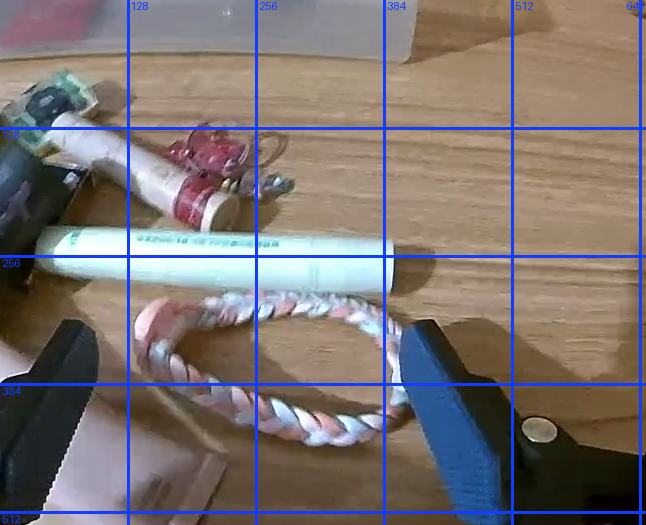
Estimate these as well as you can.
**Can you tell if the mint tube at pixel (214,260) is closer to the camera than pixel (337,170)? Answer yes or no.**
Yes.

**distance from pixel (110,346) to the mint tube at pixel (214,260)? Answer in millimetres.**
41mm.

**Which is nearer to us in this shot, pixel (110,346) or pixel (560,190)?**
Pixel (110,346).

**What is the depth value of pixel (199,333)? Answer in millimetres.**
137mm.

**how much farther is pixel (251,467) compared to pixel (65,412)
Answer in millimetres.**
35mm.

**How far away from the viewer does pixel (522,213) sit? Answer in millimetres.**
157mm.

